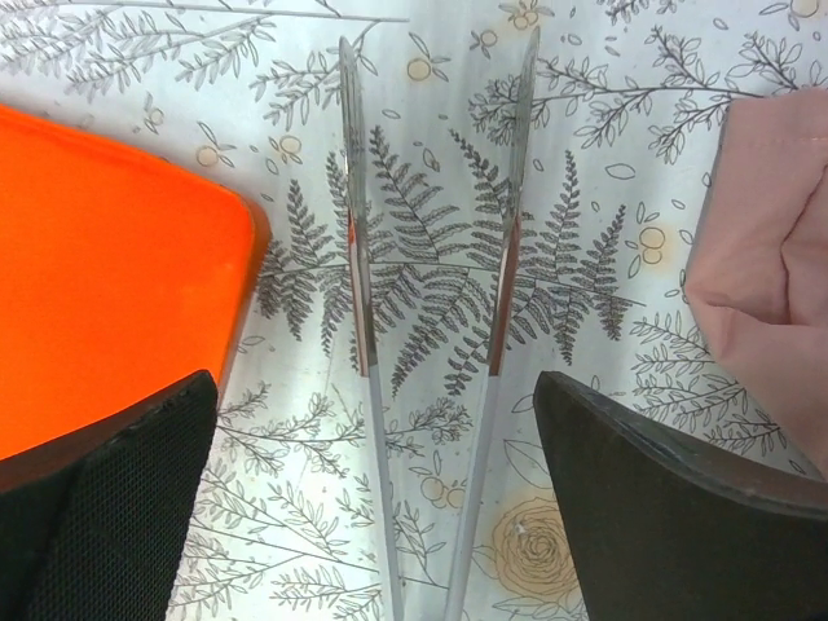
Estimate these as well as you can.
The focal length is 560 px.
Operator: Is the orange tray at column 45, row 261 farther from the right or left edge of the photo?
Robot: right
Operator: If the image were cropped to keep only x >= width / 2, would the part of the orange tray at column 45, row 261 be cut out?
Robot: yes
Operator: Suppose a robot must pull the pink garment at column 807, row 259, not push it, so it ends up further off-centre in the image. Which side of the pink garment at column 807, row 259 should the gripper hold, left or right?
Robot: right
